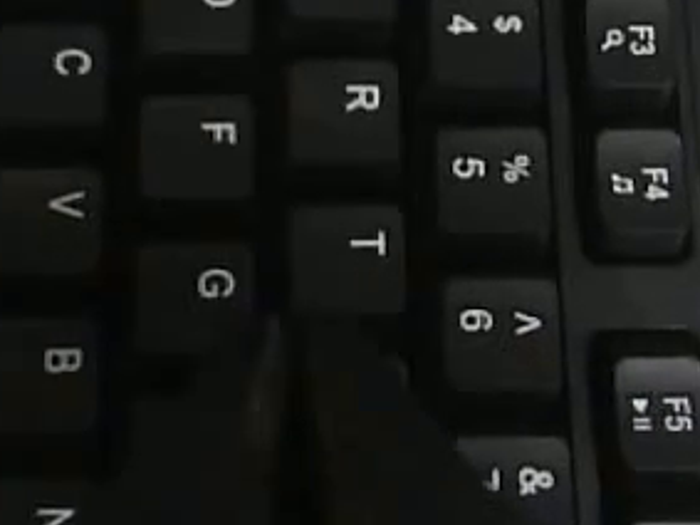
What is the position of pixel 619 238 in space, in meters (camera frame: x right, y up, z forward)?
(0.034, 0.003, 0.156)

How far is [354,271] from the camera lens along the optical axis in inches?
6.02

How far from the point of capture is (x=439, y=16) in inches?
6.21

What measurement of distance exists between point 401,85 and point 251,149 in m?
0.022

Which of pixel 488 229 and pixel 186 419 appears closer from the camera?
pixel 186 419

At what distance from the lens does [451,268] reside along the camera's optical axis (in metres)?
0.156

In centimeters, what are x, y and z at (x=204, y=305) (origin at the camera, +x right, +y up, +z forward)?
(-1.8, -0.5, 15.1)

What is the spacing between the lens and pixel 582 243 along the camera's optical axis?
158mm

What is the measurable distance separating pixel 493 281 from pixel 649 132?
2.8 centimetres

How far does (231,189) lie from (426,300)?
2.8 centimetres

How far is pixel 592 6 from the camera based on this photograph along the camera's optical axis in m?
0.159

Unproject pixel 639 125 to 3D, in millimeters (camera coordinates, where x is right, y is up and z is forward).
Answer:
(38, 18, 160)

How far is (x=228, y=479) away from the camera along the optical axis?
0.279 feet

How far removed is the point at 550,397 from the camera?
154 millimetres

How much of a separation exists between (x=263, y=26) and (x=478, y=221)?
38mm

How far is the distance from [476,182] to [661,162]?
2.4cm

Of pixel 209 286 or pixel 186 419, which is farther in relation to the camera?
pixel 209 286

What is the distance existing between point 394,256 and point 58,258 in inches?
1.65

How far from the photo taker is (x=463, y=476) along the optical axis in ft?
0.289

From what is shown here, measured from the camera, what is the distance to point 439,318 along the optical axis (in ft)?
0.501

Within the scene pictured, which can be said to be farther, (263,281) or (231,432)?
(263,281)
